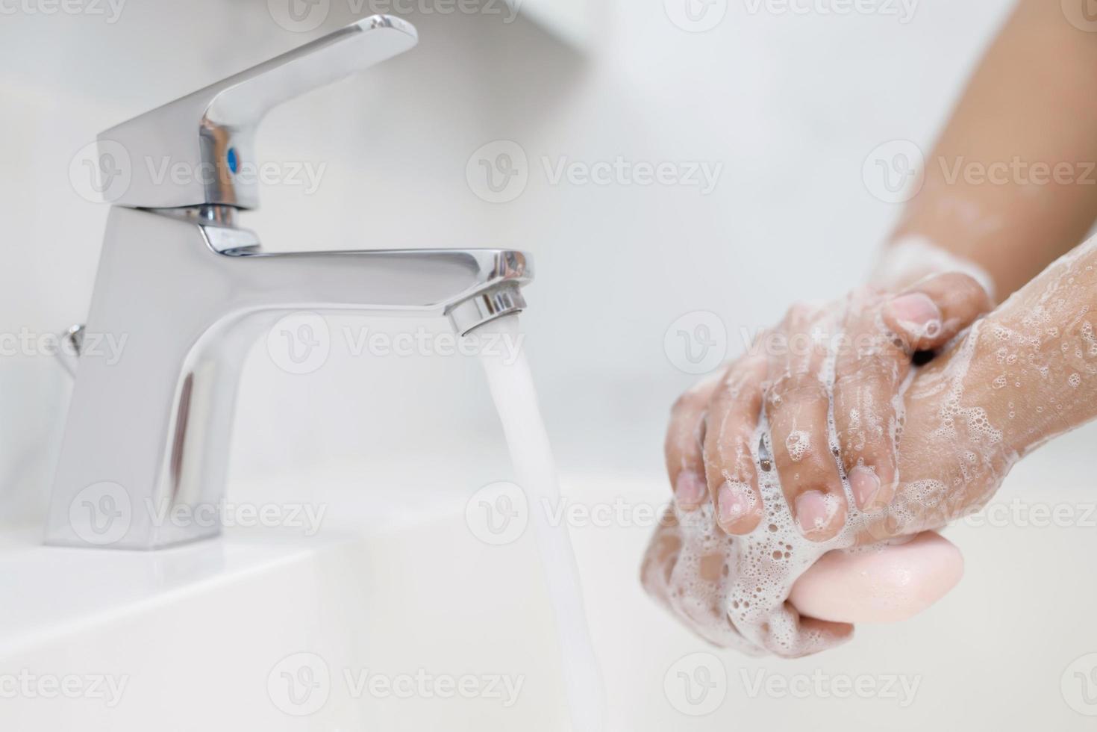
Question: ok so the chrome faucet located at x=222, y=301 or the faucet lever handle located at x=230, y=119, which is the big one
Answer in a sentence.
Answer: That's the chrome faucet.

Question: Quick one: depth of the faucet lever handle located at x=230, y=119? Tell me briefly.
Answer: 35.4 centimetres from the camera.

Question: What's the camera's distance to the chrome faucet located at x=222, y=301? Answer in a sentence.
Answer: It's 36.0 centimetres away.

